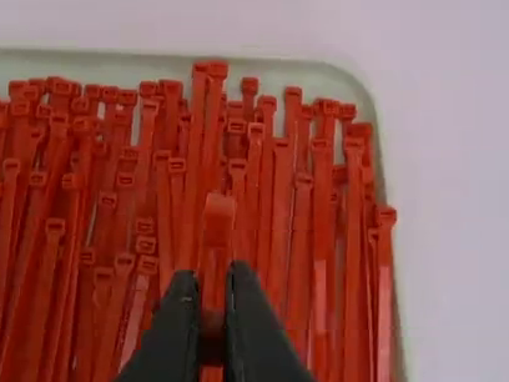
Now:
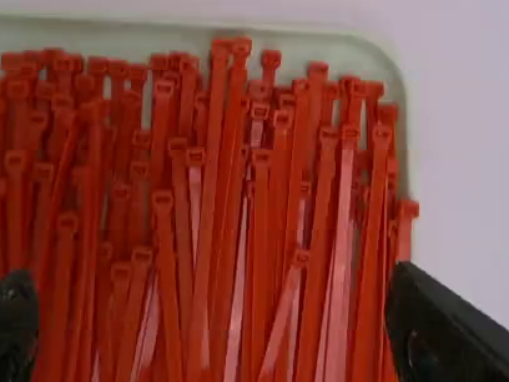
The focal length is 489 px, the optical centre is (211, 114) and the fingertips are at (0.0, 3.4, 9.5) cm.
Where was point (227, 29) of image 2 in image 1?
[208, 58]
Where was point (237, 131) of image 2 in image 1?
[216, 144]
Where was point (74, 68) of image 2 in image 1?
[71, 91]
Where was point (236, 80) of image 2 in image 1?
[215, 99]
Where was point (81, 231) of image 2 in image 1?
[67, 235]
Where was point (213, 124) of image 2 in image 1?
[194, 137]
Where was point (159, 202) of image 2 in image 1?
[142, 209]
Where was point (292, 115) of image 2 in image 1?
[267, 129]
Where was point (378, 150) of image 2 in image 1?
[352, 161]
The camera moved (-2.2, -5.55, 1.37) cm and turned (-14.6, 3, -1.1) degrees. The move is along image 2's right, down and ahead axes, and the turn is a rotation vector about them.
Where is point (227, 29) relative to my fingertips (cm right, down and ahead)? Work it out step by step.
Same point in image 1: (208, 58)
Lens distortion: small
With the camera's turn undone = (208, 58) rotated by (14.6, -3, 1.1) degrees = (184, -76)
Disparity in y = -76 - 29 = -105 px
Pixels from centre = -76 - 114 = -190 px
Depth = (focal length * move down - pixels from centre * move ahead) / disparity = (489 * (-5.55) - (-190) * 1.37) / (-105) = (-2713.95 - (-260.3)) / (-105) = -2453.65 / (-105) = 23.4 cm
Right of the camera = (x - centre x) * depth / focal length = (227 - 211) * 23.4 / 489 = 0.8 cm
Down from the camera = (y - centre y) * depth / focal length = (29 - 114) * 23.4 / 489 = -4.1 cm
Offset = (right, down, depth) - fingertips = (0.8, -4.1, 23.4) - (0.0, 3.4, 9.5) = (0.8, -7.5, 13.9) cm
Would closing now pinch that exact spot? no
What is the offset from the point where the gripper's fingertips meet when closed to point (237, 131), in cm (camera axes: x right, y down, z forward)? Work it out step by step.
Same point in image 1: (216, 144)
Lens distortion: small
With the camera's turn undone = (216, 144) rotated by (14.6, -3, 1.1) degrees = (191, 18)
Disparity in y = 18 - 131 = -113 px
Pixels from centre = 18 - 114 = -96 px
Depth = (focal length * move down - pixels from centre * move ahead) / disparity = (489 * (-5.55) - (-96) * 1.37) / (-113) = (-2713.95 - (-131.52)) / (-113) = -2582.43 / (-113) = 22.9 cm
Right of the camera = (x - centre x) * depth / focal length = (237 - 211) * 22.9 / 489 = 1.2 cm
Down from the camera = (y - centre y) * depth / focal length = (131 - 114) * 22.9 / 489 = 0.8 cm
Offset = (right, down, depth) - fingertips = (1.2, 0.8, 22.9) - (0.0, 3.4, 9.5) = (1.2, -2.6, 13.4) cm
Would closing now pinch that exact spot? no
